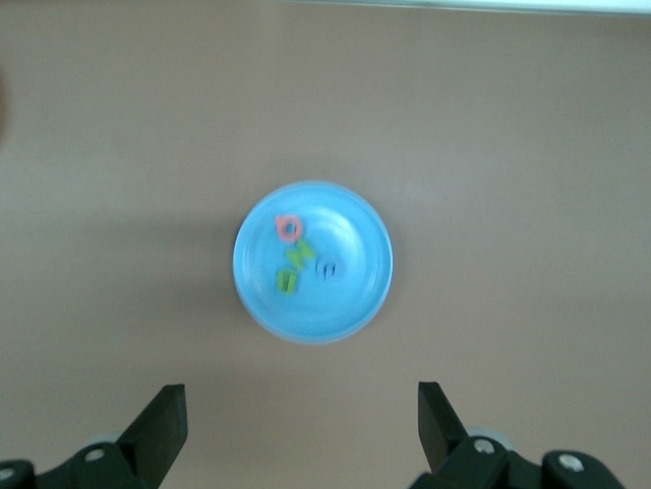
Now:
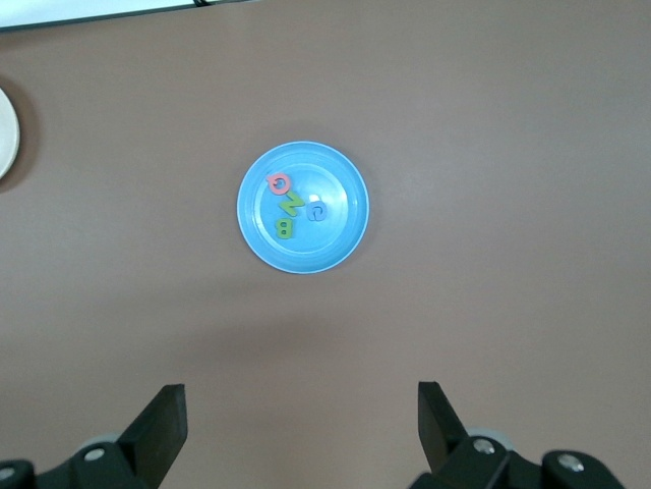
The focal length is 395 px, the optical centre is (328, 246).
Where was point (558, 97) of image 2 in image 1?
[634, 180]
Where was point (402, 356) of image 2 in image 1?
[399, 447]
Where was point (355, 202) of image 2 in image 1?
[376, 264]
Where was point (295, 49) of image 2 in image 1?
[334, 68]
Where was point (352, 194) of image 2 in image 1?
[373, 254]
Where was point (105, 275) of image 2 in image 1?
[64, 299]
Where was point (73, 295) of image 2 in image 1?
[22, 317]
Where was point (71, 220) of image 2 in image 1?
[32, 228]
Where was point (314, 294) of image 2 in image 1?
[310, 362]
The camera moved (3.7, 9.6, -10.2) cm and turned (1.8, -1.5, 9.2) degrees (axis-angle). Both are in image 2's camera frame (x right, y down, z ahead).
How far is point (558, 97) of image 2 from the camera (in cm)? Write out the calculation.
Match in image 1: (634, 180)
Lens distortion: small
With the camera's turn undone = (634, 180) rotated by (-1.8, 1.5, -9.2) degrees = (635, 142)
Shift in x = 635 - 558 = 77 px
Pixels from centre = 635 - 328 = 307 px
Depth = (focal length * move right - pixels from centre * move ahead) / shift = (395 * 3.7 - 307 * (-10.2)) / 77 = (1461.5 - (-3131.4)) / 77 = 4592.9 / 77 = 59.6 cm
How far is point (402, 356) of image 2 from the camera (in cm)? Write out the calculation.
Match in image 1: (399, 447)
Lens distortion: small
With the camera's turn undone = (399, 447) rotated by (-1.8, 1.5, -9.2) degrees = (444, 449)
Shift in y = 449 - 356 = 93 px
Pixels from centre = 449 - 246 = 203 px
Depth = (focal length * move down - pixels from centre * move ahead) / shift = (395 * 9.6 - 203 * (-10.2)) / 93 = (3792 - (-2070.6)) / 93 = 5862.6 / 93 = 63.0 cm
